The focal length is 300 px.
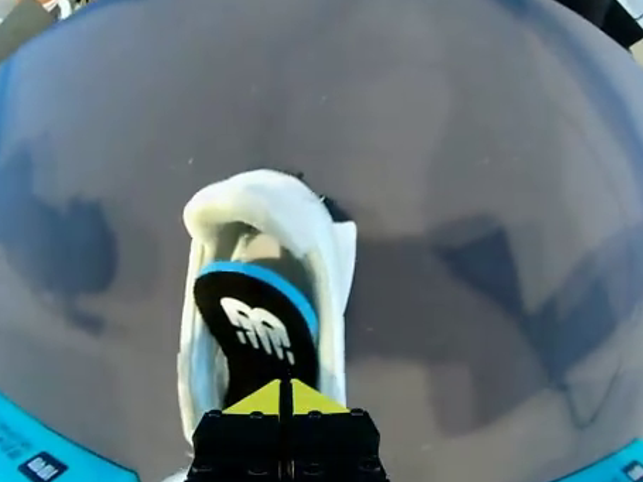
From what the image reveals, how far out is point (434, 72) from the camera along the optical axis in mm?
216

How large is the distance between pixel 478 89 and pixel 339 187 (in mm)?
160

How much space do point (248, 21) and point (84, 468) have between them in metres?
0.509

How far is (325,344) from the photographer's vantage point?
11.9 centimetres

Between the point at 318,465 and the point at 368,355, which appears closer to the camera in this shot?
the point at 318,465

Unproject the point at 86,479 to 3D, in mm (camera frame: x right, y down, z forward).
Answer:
(-245, 254, 164)

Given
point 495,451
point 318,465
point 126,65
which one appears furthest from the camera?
point 126,65

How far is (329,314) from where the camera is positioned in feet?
0.392

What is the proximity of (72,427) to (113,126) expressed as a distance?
0.358 metres

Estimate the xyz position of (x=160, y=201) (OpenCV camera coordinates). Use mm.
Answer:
(-131, -35, 219)

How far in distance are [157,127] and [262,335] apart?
209 millimetres

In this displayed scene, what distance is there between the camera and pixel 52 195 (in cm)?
22.6

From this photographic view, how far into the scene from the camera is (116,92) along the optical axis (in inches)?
8.92

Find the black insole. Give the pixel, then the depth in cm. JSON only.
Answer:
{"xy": [255, 331], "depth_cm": 12.4}

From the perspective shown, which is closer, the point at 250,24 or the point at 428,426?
the point at 428,426

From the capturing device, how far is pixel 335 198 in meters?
0.214

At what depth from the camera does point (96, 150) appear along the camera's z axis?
22.5 centimetres

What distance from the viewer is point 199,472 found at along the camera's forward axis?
0.054 metres
